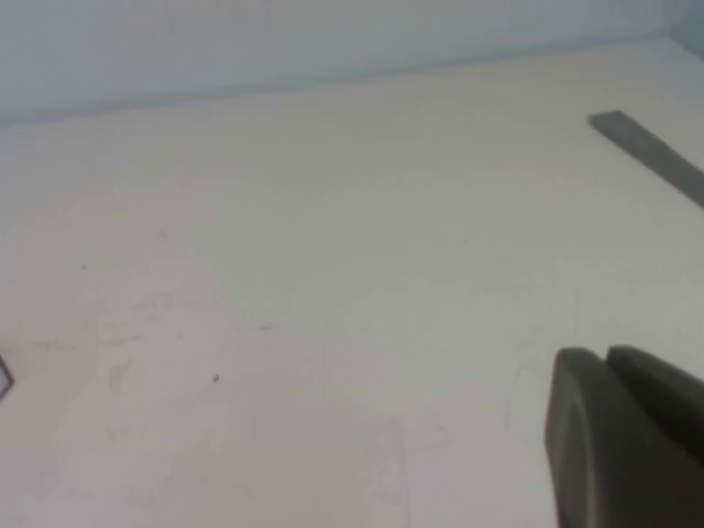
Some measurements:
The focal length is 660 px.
camera-to-point (505, 364) distance (metres) ... 0.34
closest to lens, point (65, 387) or the grey strip at pixel (648, 154) ... point (65, 387)
camera-to-point (659, 204) distance (metres) ... 0.44
point (639, 328) depth estimate (metres) ... 0.34
farther from camera (point (100, 41) vs point (344, 289)) ... point (100, 41)
camera range to point (510, 392) (metres) ... 0.32
